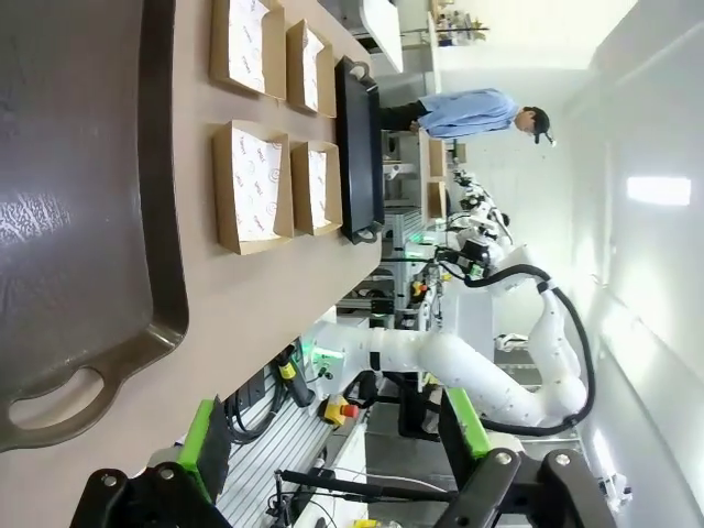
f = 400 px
- Is the surface at (96, 135) nearer to the point the photo was taken from than the surface at (564, 74)? Yes or no?
- Yes
- In this picture, how far from the camera is the brown tray at (77, 220)?
- Roughly 24 cm
- Tell me which of the surface at (65, 261) and the surface at (612, 112) is more distant from the lens.
- The surface at (612, 112)
- Compute the depth of the surface at (528, 195) in camera coordinates.
- Roughly 439 cm
